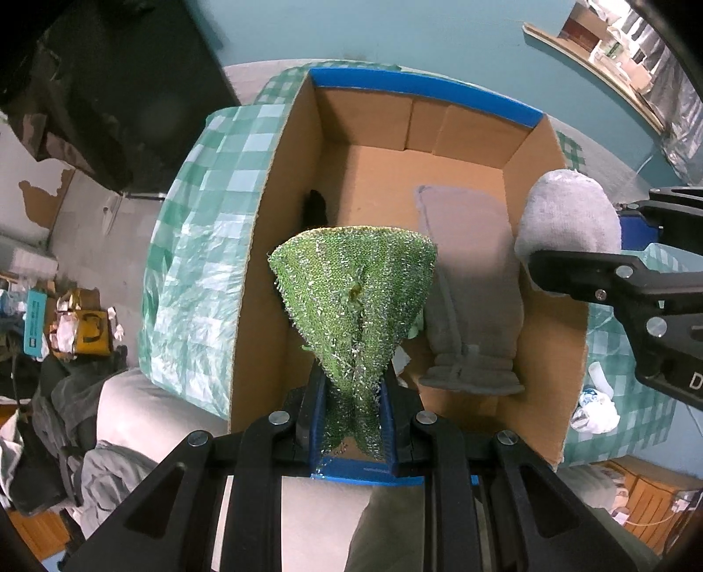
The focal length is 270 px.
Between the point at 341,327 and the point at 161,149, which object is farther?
the point at 161,149

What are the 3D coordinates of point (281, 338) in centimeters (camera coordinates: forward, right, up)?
(22.4, -5.8, -3.5)

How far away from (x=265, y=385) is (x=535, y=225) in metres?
0.198

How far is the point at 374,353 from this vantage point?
0.104 meters

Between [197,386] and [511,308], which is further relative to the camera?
[197,386]

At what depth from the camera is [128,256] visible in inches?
41.54

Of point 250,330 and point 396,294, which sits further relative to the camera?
point 250,330

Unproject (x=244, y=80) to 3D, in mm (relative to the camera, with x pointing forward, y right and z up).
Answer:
(774, -430, 881)

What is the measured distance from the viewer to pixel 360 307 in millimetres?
106

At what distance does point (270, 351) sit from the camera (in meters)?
0.198

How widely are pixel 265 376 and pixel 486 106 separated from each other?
0.301 meters

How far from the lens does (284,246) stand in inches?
4.33

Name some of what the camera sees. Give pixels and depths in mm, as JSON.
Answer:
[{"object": "glittery green scrubber", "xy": [352, 282], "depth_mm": 106}]

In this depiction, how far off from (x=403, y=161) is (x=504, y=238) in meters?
0.141

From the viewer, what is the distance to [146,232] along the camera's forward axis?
1065mm

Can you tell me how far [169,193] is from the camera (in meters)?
0.270

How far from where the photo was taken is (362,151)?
0.914 ft

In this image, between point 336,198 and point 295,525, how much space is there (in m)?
0.664
